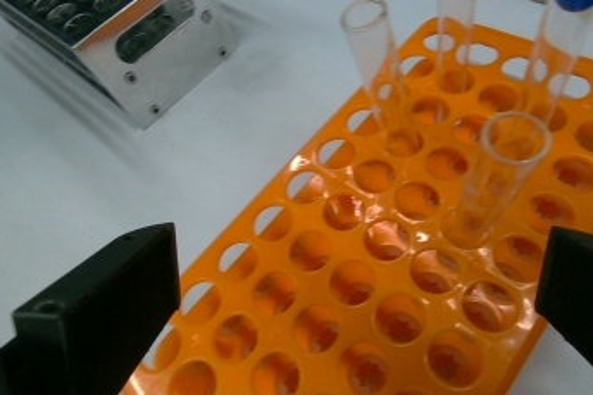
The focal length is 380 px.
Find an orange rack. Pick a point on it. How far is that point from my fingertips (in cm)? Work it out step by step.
Where the fingertips would meet: at (348, 228), depth ≈ 11.2 cm
Orange rack: at (355, 318), depth ≈ 13.9 cm
Forward = object depth - fingertip depth = 13.9 - 11.2 = 2.7 cm
Right of the fingertips ≈ 0.5 cm
Down from the fingertips ≈ 3.5 cm
Straight-line distance = sqrt(forward^2 + right^2 + down^2) = sqrt(2.7^2 + 0.5^2 + 3.5^2) = 4.4 cm
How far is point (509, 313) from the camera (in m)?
0.131
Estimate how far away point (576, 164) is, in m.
0.154
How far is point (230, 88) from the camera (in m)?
0.285
